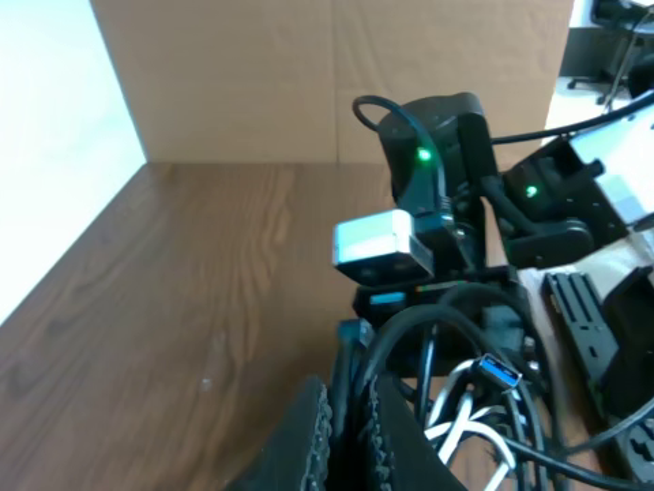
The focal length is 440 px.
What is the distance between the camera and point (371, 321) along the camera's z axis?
27.0cm

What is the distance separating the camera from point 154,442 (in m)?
0.468

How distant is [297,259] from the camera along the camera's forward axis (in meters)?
0.688

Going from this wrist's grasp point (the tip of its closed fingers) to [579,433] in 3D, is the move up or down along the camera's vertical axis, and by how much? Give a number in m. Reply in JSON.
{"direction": "down", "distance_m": 0.161}

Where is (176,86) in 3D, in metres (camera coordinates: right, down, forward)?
(-0.287, -0.304, 0.862)

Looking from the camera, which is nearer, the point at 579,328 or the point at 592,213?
the point at 592,213

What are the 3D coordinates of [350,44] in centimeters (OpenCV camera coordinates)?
(4.2, -34.9, 76.5)

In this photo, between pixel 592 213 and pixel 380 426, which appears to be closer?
pixel 380 426

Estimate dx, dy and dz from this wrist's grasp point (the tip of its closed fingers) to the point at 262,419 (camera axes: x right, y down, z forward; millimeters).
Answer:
(-74, 153, 385)

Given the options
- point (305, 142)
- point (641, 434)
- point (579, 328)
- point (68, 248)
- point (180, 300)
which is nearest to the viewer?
point (641, 434)

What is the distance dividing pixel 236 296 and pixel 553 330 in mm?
427

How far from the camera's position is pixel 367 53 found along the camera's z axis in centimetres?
77.1

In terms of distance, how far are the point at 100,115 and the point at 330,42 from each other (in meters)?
0.441

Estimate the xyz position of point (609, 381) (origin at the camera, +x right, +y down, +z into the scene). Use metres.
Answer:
(0.285, 0.137, 0.426)

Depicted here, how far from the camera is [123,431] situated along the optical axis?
48.0 centimetres

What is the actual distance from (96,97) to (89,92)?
21 millimetres

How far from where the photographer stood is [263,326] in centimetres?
58.5

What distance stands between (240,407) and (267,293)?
178 millimetres

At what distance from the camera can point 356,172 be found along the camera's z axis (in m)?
0.901

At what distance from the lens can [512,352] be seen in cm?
21.1

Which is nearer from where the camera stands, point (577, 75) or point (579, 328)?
point (579, 328)

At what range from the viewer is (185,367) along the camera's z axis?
541 mm

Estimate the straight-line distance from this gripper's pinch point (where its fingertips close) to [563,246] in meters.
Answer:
0.240

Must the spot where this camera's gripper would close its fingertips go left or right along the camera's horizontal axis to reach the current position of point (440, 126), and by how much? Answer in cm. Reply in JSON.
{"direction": "right", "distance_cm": 6.5}

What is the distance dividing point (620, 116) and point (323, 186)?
0.622 m

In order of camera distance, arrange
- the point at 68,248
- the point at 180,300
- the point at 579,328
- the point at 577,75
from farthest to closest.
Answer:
the point at 577,75 > the point at 68,248 > the point at 180,300 > the point at 579,328

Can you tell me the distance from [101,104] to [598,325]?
882 millimetres
